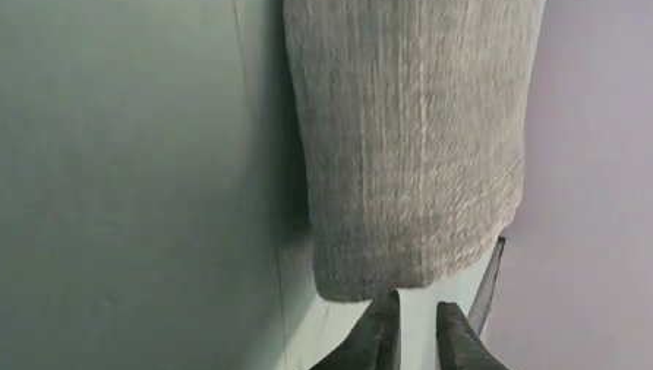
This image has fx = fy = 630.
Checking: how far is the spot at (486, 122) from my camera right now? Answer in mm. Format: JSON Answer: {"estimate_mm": 110}
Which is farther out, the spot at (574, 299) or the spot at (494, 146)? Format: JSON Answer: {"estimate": "spot at (574, 299)"}
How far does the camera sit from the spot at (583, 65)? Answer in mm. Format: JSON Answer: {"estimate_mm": 528}
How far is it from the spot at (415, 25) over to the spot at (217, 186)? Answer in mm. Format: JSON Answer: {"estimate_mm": 37}
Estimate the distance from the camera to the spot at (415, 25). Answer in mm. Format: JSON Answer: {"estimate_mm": 93}
